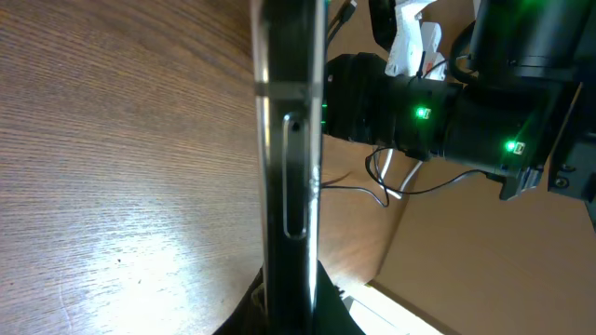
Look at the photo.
Depth estimate for the spot at (60, 185), please.
About 17.7 centimeters.

If I'm looking through this camera, how far away is the spot at (89, 196)?
The depth is 19.2 centimeters.

Taking depth into account, what's the distance between the spot at (182, 209) and the spot at (111, 44)?
Approximately 13.4 centimeters.

Determine whether the spot at (389, 46) is positioned at a distance of less than 41 centimeters from the camera. Reply YES or NO.
YES

Between the spot at (389, 46) and the spot at (60, 185), what's the distance?
~25.7 centimeters

How far does the spot at (83, 239) lie from the point of view of this shot?
Around 19.8 centimeters.

